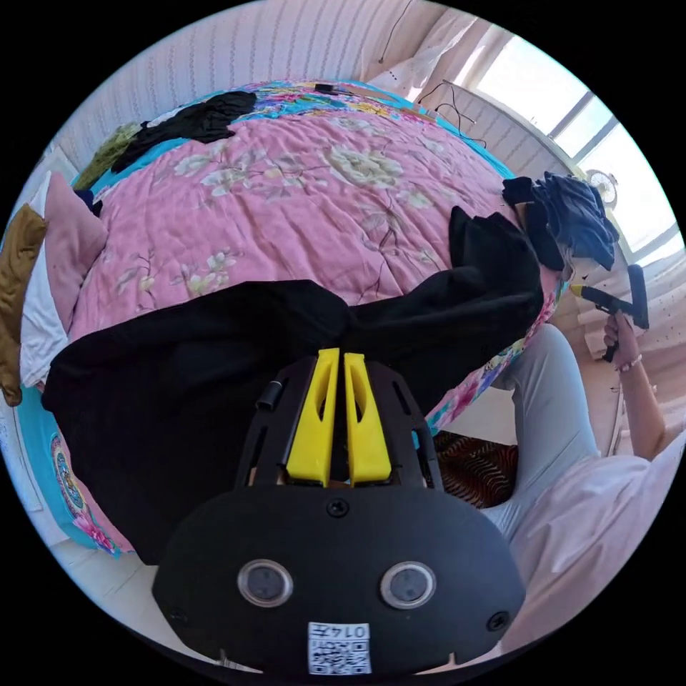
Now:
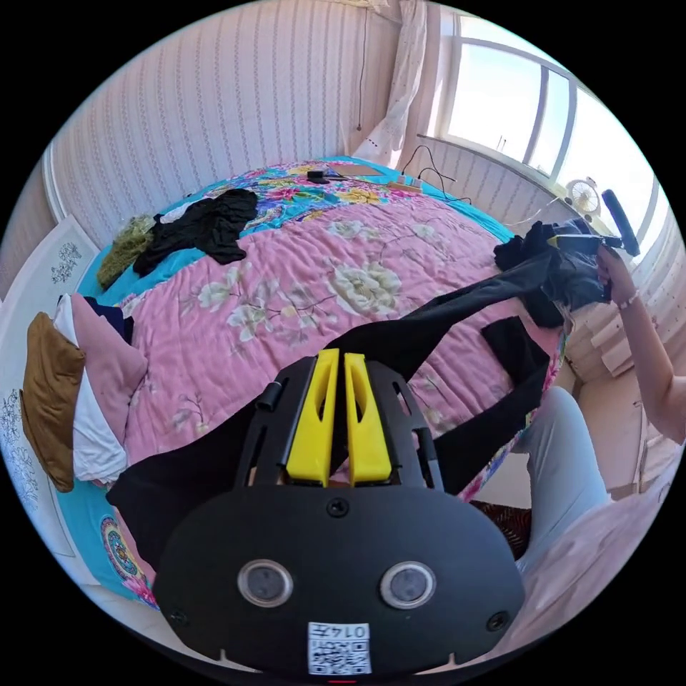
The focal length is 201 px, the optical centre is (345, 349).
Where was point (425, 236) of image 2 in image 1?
[434, 150]
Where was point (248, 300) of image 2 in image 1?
[229, 165]
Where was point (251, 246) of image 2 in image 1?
[242, 128]
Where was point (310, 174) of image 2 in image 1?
[318, 86]
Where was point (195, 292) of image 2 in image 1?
[172, 165]
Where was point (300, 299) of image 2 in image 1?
[288, 165]
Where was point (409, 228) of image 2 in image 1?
[418, 139]
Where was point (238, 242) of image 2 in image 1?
[228, 126]
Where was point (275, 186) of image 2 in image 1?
[277, 92]
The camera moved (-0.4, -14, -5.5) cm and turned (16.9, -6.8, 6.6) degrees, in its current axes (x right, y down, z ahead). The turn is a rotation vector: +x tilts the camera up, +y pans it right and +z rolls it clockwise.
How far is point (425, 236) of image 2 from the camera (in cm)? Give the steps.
Same point in image 1: (434, 150)
Lens distortion: too large to triangulate
Depth: about 62.0 cm
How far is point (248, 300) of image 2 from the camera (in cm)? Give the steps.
Same point in image 1: (229, 165)
Lens distortion: too large to triangulate
Depth: about 44.6 cm
